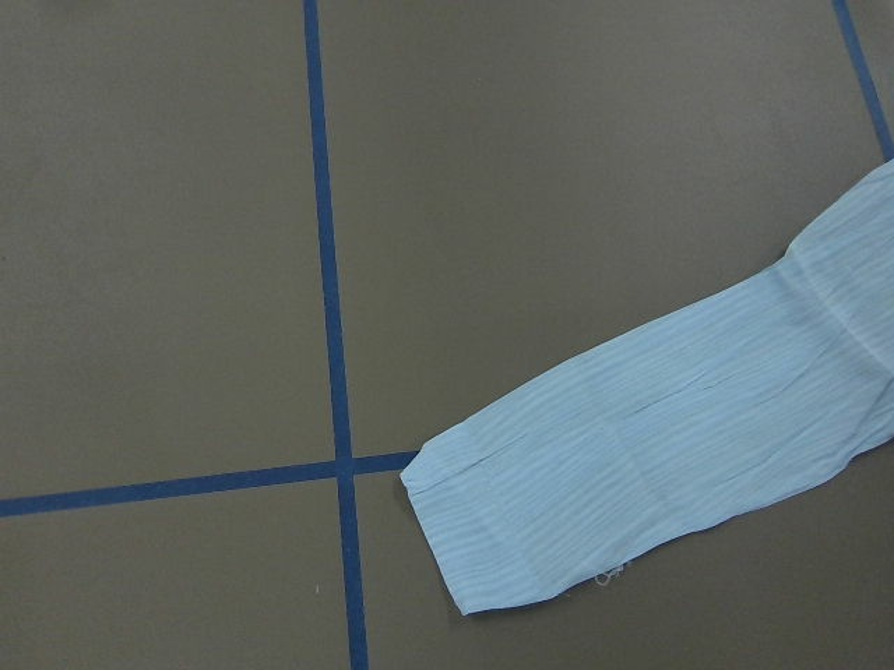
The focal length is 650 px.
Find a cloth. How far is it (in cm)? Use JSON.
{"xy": [728, 405], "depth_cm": 40.9}
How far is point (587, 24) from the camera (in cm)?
48.3
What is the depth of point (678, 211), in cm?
44.5
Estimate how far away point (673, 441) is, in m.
0.40
